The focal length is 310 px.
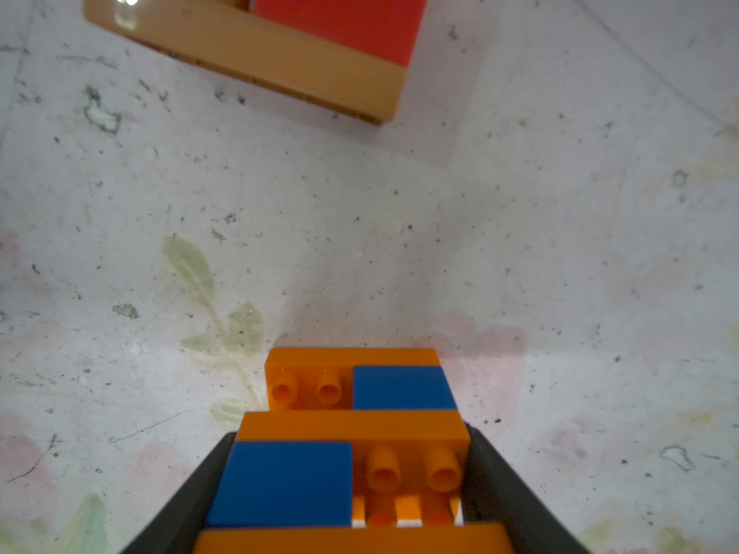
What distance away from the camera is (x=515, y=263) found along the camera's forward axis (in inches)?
4.36

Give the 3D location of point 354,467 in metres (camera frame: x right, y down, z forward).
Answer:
(-0.004, 0.048, 0.085)

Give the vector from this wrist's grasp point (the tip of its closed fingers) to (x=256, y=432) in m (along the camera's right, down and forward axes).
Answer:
(-0.024, -0.009, -0.013)

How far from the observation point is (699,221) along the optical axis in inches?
4.24

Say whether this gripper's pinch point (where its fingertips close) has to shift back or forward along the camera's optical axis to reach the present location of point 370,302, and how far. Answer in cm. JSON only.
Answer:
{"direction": "forward", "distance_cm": 1.8}

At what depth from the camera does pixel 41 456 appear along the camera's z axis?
0.450 feet

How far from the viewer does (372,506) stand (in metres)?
0.088

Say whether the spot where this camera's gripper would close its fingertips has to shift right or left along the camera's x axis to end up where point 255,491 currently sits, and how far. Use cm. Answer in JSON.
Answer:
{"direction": "left", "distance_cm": 2.0}

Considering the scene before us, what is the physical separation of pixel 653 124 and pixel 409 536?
12.1 cm

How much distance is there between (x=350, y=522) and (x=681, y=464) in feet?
0.532

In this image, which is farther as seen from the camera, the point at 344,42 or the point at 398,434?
the point at 398,434

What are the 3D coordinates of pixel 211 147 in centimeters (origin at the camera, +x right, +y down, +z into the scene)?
(-5.0, -3.8, 9.3)

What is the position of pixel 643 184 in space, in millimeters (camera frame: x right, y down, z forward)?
(85, -27, 103)

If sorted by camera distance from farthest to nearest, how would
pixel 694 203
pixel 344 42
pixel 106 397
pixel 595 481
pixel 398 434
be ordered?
pixel 595 481
pixel 106 397
pixel 694 203
pixel 398 434
pixel 344 42

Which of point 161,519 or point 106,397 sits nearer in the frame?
point 161,519

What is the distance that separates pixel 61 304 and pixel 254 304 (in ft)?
0.246

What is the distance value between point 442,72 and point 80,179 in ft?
0.390

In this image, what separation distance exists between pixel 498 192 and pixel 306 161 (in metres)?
0.062

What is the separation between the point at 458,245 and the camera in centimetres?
10.8

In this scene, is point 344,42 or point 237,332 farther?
point 237,332

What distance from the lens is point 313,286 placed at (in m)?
0.111

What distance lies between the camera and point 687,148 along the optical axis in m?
0.099

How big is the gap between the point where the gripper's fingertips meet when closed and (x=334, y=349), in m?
0.034

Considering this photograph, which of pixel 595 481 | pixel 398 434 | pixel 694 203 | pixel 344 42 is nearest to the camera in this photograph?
pixel 344 42

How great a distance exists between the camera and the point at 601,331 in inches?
4.78

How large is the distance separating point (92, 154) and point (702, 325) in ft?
0.712

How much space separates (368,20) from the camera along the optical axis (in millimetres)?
58
